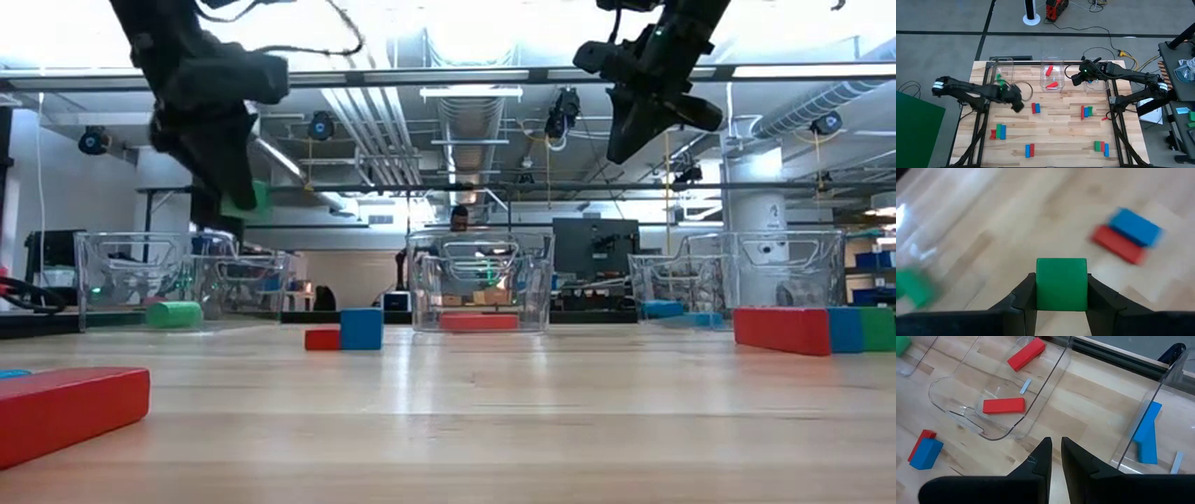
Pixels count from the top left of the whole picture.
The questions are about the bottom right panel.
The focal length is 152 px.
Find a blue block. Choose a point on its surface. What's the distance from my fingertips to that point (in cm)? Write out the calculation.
Where the fingertips would meet: at (1059, 444), depth ~ 10.9 cm
Blue block: at (1144, 433), depth ~ 25.6 cm
Ahead = object depth - fingertip depth = 25.6 - 10.9 = 14.7 cm
Right of the fingertips ~ 16.0 cm
Down from the fingertips ~ 0.6 cm
Total distance = sqrt(ahead**2 + right**2 + down**2) = sqrt(14.7**2 + 16.0**2 + 0.6**2) = 21.7 cm
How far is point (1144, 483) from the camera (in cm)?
3.5
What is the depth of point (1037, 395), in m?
0.331
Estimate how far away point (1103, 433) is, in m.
0.290
